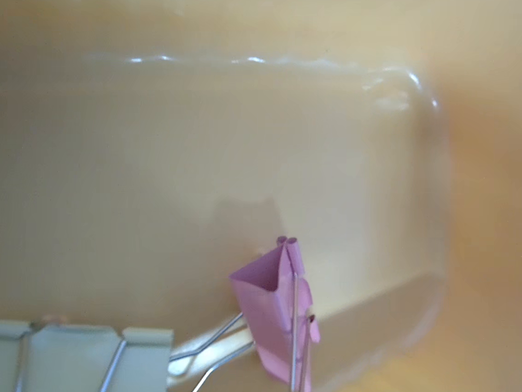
- the pink binder clip seen at column 270, row 311 z distance from camera: 103 mm
- closer one (the surface at column 276, row 169, the pale yellow clip seen at column 46, row 378): the pale yellow clip seen at column 46, row 378
- deeper of the surface at column 140, row 147 and the surface at column 518, row 210: the surface at column 518, row 210
- distant one of the surface at column 390, row 219, the surface at column 116, row 206: the surface at column 390, row 219
- range to the surface at column 408, row 250: 159 mm
- the surface at column 1, row 168 depth (from camera): 90 mm
- the pink binder clip seen at column 270, row 311 / the pale yellow clip seen at column 46, row 378 distance: 63 mm
